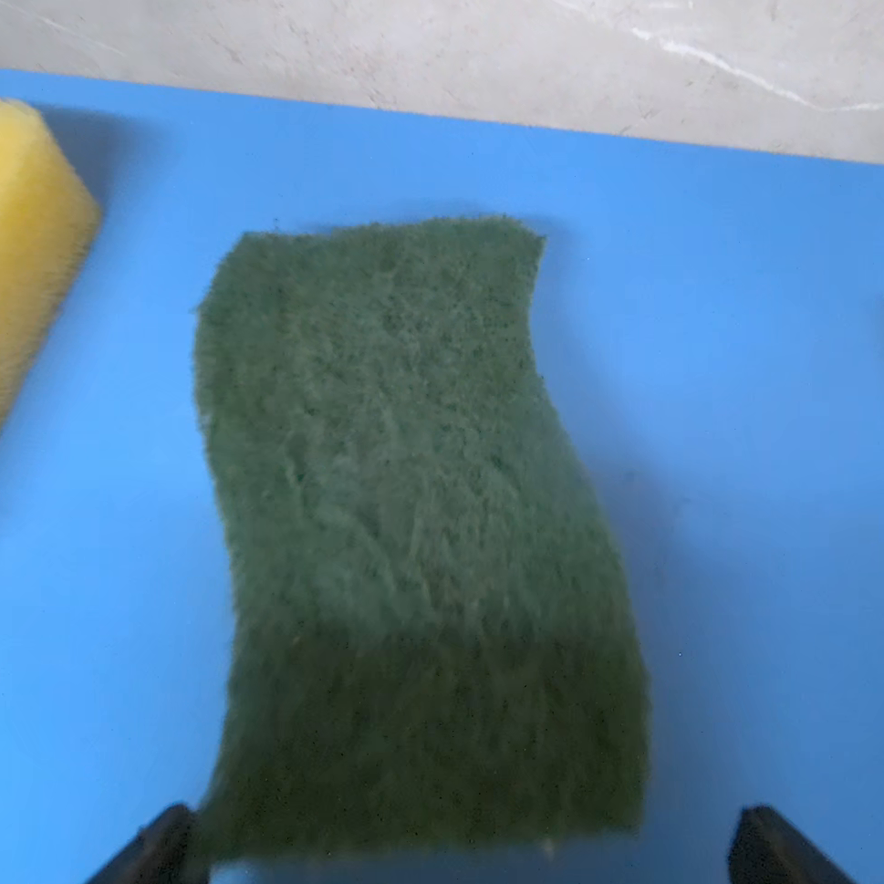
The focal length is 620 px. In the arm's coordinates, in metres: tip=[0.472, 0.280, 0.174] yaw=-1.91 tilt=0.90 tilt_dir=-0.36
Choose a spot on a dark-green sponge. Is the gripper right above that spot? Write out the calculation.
Dark-green sponge: pixel (438, 681)
Spot straight below the gripper: (462, 833)
Error right in the picture ≈ -0.004 m
Error up in the picture ≈ 0.020 m
Picture right, in the arm's axes = (cos(yaw), sin(yaw)) = (cos(-1.91), sin(-1.91)) = (-0.333, -0.943)
Picture up, in the arm's axes = (-sin(yaw), cos(yaw)) = (0.943, -0.333)
Move = error right × picture right + error up × picture up = -0.004 × (-0.333, -0.943) + 0.020 × (0.943, -0.333) = (0.020, -0.003) m
Target = tip + move = (0.472, 0.280) + (0.020, -0.003) = (0.492, 0.277) m
Distance to move = √(0.020² + (-0.003)²) = 0.02022 m
Lined up (within 0.02 m)? 0.02022 ≥ 0.02, so no
